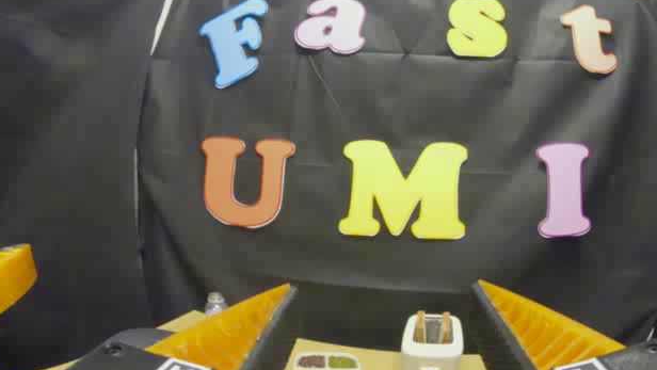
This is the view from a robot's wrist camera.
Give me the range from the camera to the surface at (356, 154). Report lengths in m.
1.010
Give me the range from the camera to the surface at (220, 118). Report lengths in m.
1.114
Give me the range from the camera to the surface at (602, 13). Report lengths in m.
0.787
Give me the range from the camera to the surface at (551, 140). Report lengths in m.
0.841
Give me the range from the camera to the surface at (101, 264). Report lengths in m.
0.933
